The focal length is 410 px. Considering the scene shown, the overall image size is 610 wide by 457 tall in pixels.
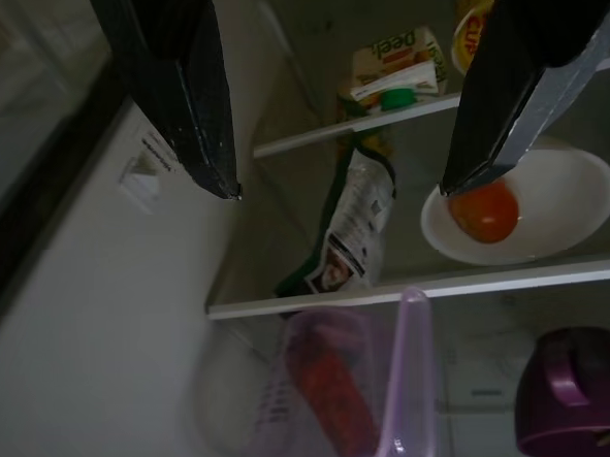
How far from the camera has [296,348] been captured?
286 mm

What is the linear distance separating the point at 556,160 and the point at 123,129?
35.6cm

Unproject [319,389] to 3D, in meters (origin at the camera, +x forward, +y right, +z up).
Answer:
(0.263, 0.009, -0.106)

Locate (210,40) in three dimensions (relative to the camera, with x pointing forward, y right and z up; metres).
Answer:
(0.079, -0.018, 0.036)

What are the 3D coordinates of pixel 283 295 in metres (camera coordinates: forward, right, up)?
(0.308, -0.016, -0.051)

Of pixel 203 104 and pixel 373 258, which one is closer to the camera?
pixel 203 104

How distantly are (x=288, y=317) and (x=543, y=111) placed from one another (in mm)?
251

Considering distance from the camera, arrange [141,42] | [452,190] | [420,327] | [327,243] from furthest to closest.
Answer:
[327,243]
[420,327]
[452,190]
[141,42]

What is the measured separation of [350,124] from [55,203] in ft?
0.854

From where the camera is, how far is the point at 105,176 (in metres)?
0.275

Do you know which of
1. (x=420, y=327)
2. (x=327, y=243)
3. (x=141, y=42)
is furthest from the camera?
(x=327, y=243)

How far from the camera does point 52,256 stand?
0.750 feet

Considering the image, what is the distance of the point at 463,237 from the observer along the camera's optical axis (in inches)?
16.46

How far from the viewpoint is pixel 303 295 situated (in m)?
0.294

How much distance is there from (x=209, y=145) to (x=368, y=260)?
0.306 metres

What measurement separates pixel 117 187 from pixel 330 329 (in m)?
0.178

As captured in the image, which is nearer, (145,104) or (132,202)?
(145,104)

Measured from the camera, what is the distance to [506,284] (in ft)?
0.785

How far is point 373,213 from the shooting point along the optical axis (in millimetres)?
389

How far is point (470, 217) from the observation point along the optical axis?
0.392 meters

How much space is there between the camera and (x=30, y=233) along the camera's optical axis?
0.728 ft

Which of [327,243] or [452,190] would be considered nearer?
[452,190]

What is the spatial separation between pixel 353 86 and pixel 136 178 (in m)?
0.205
